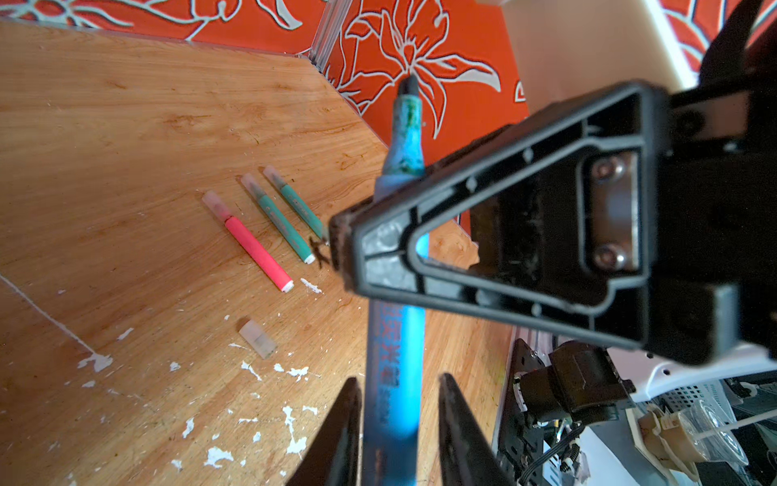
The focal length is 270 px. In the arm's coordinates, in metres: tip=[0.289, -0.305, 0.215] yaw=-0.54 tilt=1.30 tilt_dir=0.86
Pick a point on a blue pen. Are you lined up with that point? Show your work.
Blue pen: at (395, 345)
Going straight down, the gripper lands at: (255, 468)
Offset right in the image ~ -0.017 m (as if seen from straight overhead; perspective puts the point's pixel right of the landing spot)
Offset up in the image ~ 0.000 m
Image right, in the arm's axes = (cos(yaw), sin(yaw)) = (cos(-0.54), sin(-0.54)) = (0.858, -0.514)
Image up, in the arm's axes = (-sin(yaw), cos(yaw)) = (0.514, 0.858)
Move = offset right * image right + offset up * image up = -0.017 * (0.858, -0.514) + 0.000 * (0.514, 0.858) = (-0.015, 0.009) m
Target = tip + move = (0.289, -0.305) + (-0.015, 0.009) = (0.274, -0.296) m
Length of the move = sqrt((-0.015)**2 + 0.009**2) = 0.017 m
Lined up (within 0.02 m)? 0.017 < 0.02, so yes
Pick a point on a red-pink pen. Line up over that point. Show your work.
Red-pink pen: at (255, 252)
Going straight down, the gripper lands at: (255, 468)
Offset right in the image ~ -0.061 m
Offset up in the image ~ 0.170 m
Image right, in the arm's axes = (cos(yaw), sin(yaw)) = (cos(-0.54), sin(-0.54)) = (0.858, -0.514)
Image up, in the arm's axes = (-sin(yaw), cos(yaw)) = (0.514, 0.858)
Move = offset right * image right + offset up * image up = -0.061 * (0.858, -0.514) + 0.170 * (0.514, 0.858) = (0.035, 0.177) m
Target = tip + move = (0.289, -0.305) + (0.035, 0.177) = (0.324, -0.128) m
Length of the move = sqrt(0.035**2 + 0.177**2) = 0.180 m
Lined up before the move (within 0.02 m)? 0.180 >= 0.02, so no
